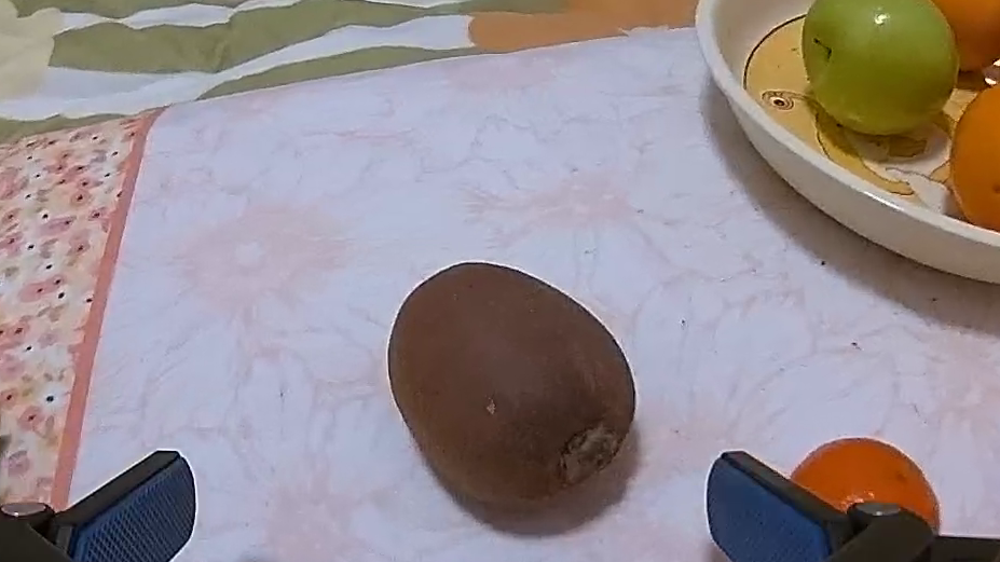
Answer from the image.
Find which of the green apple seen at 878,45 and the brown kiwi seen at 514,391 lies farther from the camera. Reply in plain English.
The green apple, by depth.

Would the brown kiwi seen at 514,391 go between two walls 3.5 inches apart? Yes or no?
yes

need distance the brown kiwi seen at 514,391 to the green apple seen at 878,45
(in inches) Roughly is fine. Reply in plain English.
I'd say 6 inches.

